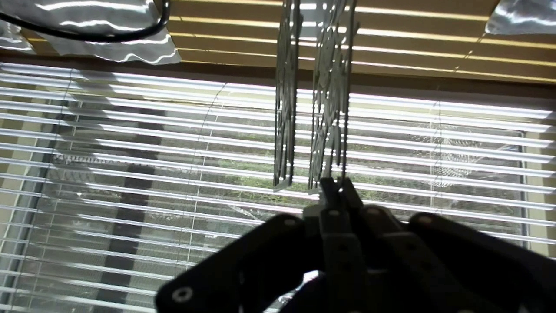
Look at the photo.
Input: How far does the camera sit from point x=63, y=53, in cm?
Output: 44.1
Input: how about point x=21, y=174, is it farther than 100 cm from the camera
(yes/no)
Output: no
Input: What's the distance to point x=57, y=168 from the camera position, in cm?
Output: 46.9
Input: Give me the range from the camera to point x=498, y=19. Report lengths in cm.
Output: 29.1
